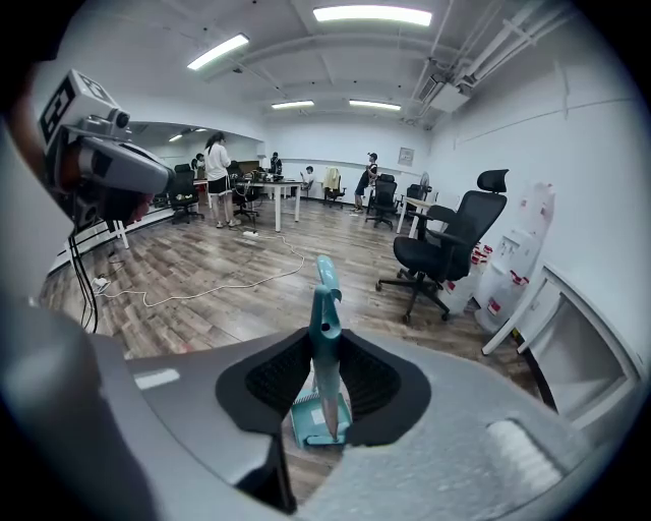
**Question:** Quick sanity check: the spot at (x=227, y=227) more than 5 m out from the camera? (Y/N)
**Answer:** N

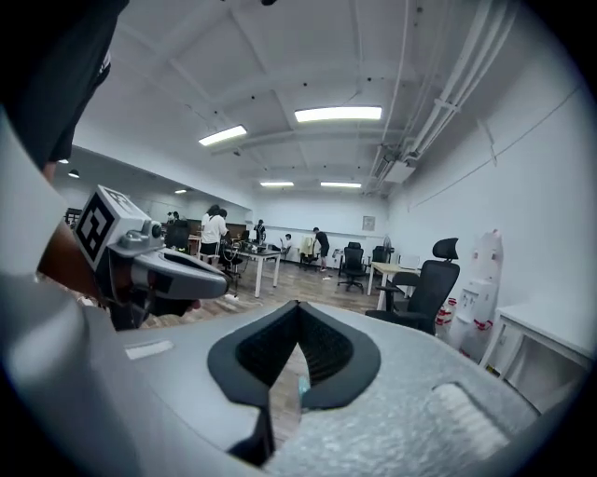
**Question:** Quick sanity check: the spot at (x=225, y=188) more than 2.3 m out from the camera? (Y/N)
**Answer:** Y

